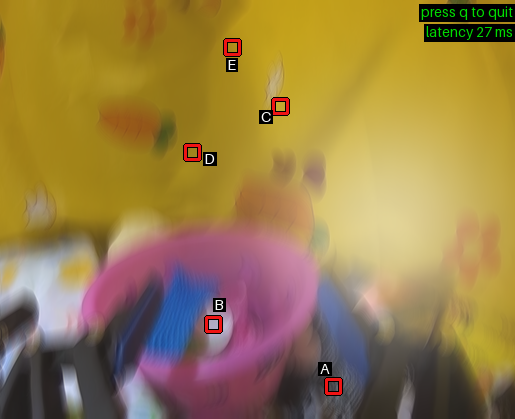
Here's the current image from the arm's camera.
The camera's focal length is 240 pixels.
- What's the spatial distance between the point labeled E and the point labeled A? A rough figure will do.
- Approx. 59 centimetres.
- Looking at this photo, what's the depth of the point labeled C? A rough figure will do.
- Approx. 33 centimetres.
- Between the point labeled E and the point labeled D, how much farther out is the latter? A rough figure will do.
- Approx. 12 centimetres.
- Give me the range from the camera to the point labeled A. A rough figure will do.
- Approx. 25 centimetres.
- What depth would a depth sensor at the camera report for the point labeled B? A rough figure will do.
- Approx. 28 centimetres.
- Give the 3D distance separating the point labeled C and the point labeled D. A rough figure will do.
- Approx. 25 centimetres.
